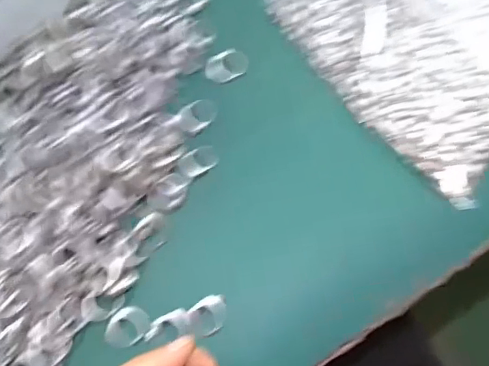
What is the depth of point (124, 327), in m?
0.341
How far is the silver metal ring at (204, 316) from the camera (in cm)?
34.6
